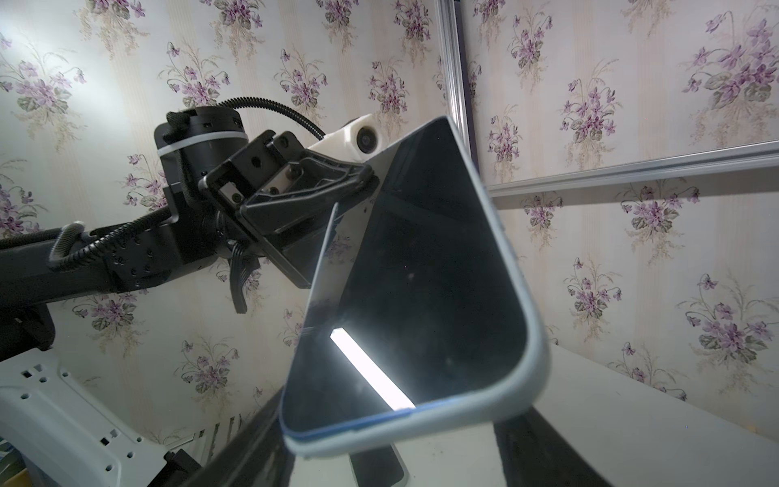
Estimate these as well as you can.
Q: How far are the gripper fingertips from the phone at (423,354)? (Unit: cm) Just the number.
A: 4.2
